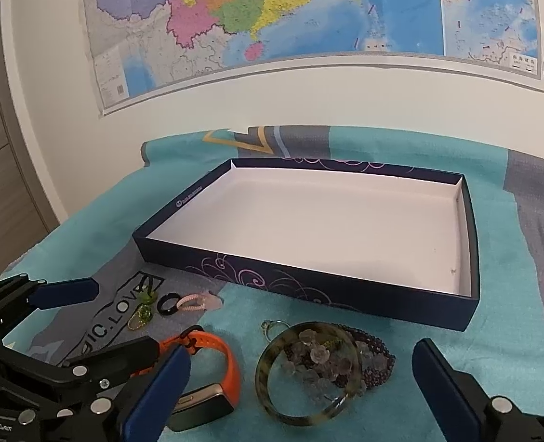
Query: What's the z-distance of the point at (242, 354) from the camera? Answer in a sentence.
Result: I'd say 18 cm.
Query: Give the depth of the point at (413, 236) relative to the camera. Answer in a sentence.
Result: Its depth is about 24 cm.
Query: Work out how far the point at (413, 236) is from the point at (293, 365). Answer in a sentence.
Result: I get 16 cm.
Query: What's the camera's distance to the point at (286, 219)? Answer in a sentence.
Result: It's 30 cm away.
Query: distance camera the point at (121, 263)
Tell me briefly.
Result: 29 cm from the camera.
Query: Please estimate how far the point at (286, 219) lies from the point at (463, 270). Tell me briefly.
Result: Just about 17 cm.
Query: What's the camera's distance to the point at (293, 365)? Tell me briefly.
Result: Maybe 16 cm.
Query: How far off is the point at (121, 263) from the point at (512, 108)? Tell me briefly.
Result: Just about 51 cm.
